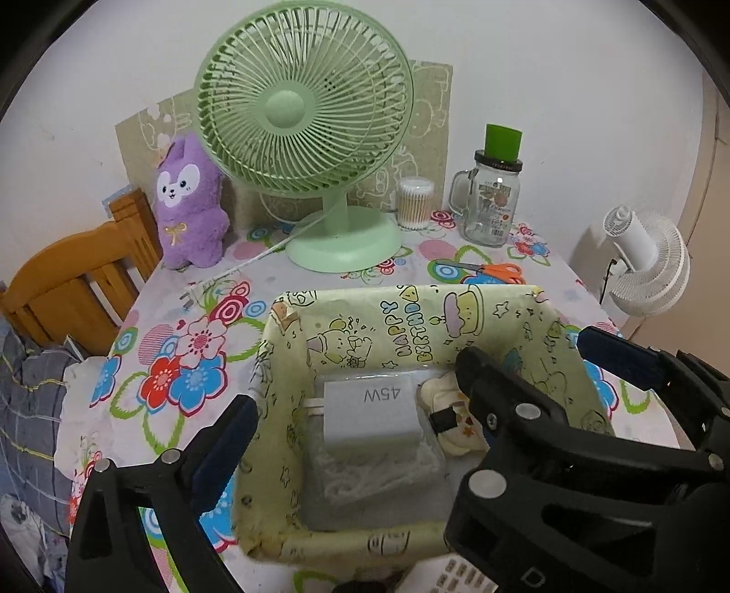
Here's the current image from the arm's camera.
Q1. whats closer to the camera the point at [519, 253] or the point at [363, 294]
A1. The point at [363, 294]

Q2. delta depth the point at [526, 227] vs the point at [516, 141]? Round it.
A2. 17cm

Q3. How much further from the camera does the point at [361, 304] appear to be than the point at [162, 464]? Round it.
A3. 13cm

Q4. How far off is the point at [302, 136] from whoever took this picture? Round it.
A4. 20cm

Q5. Roughly how far is the point at [516, 141] from the point at [519, 253] in the actual scene? Round it.
A5. 18cm

